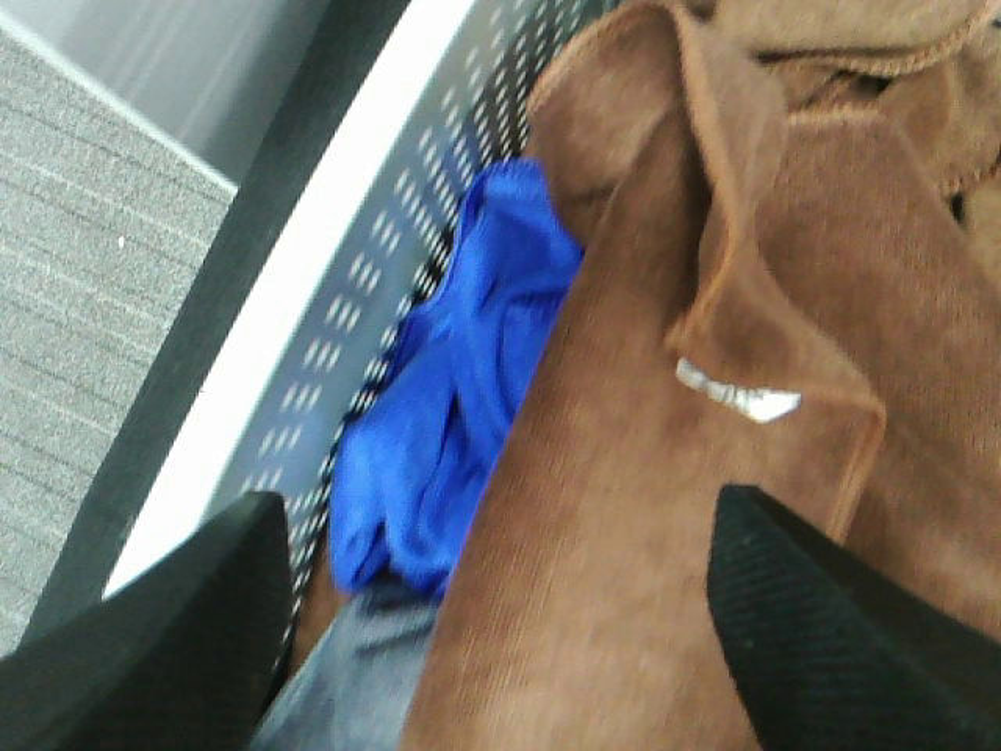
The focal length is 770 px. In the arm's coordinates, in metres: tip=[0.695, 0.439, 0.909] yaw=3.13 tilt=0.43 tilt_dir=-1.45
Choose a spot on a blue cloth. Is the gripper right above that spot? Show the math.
Blue cloth: at (455, 393)
Where the gripper would land: (507, 485)
Gap right in the image ≈ -0.017 m
Gap up in the image ≈ 0.023 m
Image right, in the arm's axes = (cos(yaw), sin(yaw)) = (cos(3.13), sin(3.13)) = (-1.000, 0.012)
Image up, in the arm's axes = (-sin(yaw), cos(yaw)) = (-0.012, -1.000)
Move = gap right × image right + gap up × image up = -0.017 × (-1.000, 0.012) + 0.023 × (-0.012, -1.000) = (0.017, -0.023) m
Target = tip + move = (0.695, 0.439) + (0.017, -0.023) = (0.712, 0.416) m
Length of the move = √(0.017² + (-0.023)²) = 0.029 m
Lined up (within 0.02 m)? 0.029 ≥ 0.02, so no
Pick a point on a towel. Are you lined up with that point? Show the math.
Towel: at (673, 471)
Where the gripper would land: (507, 485)
Gap right in the image ≈ 0.043 m
Gap up in the image ≈ 0.003 m
Image right, in the arm's axes = (cos(yaw), sin(yaw)) = (cos(3.13), sin(3.13)) = (-1.000, 0.012)
Image up, in the arm's axes = (-sin(yaw), cos(yaw)) = (-0.012, -1.000)
Move = gap right × image right + gap up × image up = 0.043 × (-1.000, 0.012) + 0.003 × (-0.012, -1.000) = (-0.043, -0.002) m
Target = tip + move = (0.695, 0.439) + (-0.043, -0.002) = (0.652, 0.437) m
Length of the move = √((-0.043)² + (-0.002)²) = 0.043 m
Lined up (within 0.02 m)? 0.043 ≥ 0.02, so no
